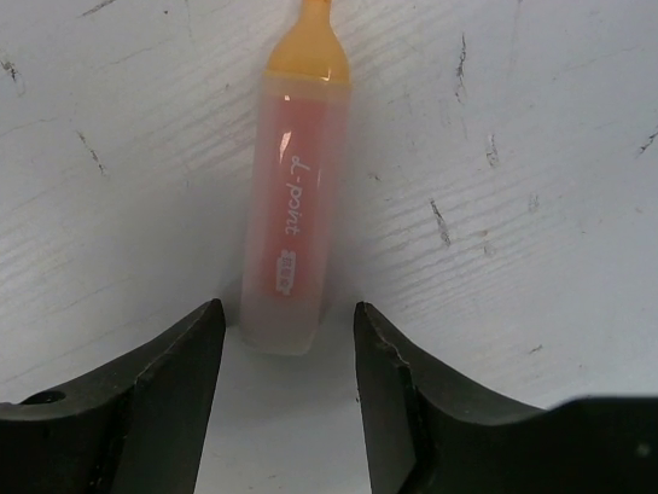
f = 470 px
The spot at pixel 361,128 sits 13.6 cm from the camera.
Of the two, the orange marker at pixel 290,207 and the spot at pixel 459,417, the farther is the orange marker at pixel 290,207.
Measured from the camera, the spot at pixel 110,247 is 14.1 cm away.
